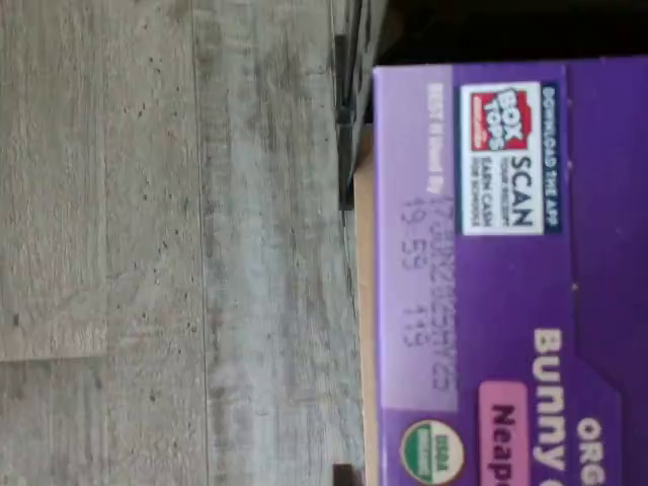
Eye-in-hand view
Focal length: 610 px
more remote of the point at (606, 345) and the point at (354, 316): The point at (354, 316)
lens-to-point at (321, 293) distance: 36.9 cm
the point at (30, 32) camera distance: 37.8 cm
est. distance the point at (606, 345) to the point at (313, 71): 31.8 cm
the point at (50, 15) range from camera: 37.9 cm
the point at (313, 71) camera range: 38.2 cm
